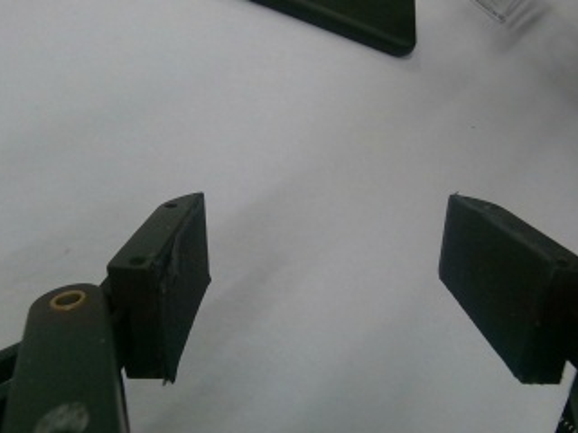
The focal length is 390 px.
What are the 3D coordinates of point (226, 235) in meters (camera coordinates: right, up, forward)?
(-0.026, -0.008, 0.163)

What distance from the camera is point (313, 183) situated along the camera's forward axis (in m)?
0.189

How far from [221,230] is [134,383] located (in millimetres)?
65

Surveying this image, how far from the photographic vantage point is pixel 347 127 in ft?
0.696

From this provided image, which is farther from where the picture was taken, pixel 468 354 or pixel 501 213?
pixel 468 354

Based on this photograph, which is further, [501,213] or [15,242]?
[15,242]

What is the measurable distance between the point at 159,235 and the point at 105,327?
0.074 feet

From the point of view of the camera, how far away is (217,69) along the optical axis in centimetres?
20.2

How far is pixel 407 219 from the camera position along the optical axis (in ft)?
0.645

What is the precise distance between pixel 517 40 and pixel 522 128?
0.326 ft

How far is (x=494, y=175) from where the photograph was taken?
231 mm

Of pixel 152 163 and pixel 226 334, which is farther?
pixel 152 163

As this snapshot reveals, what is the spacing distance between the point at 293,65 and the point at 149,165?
4.07 inches

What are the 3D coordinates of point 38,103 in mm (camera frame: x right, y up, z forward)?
(-106, 48, 163)

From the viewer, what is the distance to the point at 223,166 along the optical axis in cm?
17.7

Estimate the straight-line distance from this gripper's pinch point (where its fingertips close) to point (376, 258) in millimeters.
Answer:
78

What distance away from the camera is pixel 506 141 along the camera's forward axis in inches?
9.83

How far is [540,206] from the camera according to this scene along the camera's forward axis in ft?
0.763

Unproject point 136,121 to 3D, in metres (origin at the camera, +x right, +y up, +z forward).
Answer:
(-0.068, 0.042, 0.174)

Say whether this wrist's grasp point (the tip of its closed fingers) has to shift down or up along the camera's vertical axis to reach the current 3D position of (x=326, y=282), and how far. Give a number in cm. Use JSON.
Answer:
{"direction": "down", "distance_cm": 2.6}

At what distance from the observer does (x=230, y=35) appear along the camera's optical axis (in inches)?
8.48

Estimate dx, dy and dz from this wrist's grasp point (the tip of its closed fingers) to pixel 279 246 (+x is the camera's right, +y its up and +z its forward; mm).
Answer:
(-13, -11, 57)

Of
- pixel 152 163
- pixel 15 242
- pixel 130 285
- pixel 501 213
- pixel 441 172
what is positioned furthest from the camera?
pixel 441 172

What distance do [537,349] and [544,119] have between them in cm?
25.6

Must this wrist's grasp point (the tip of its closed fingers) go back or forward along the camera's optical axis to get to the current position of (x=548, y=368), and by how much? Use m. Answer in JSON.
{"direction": "back", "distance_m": 0.035}

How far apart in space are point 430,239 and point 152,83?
0.155 metres

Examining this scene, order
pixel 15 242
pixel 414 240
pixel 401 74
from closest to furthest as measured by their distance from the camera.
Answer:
pixel 15 242
pixel 414 240
pixel 401 74
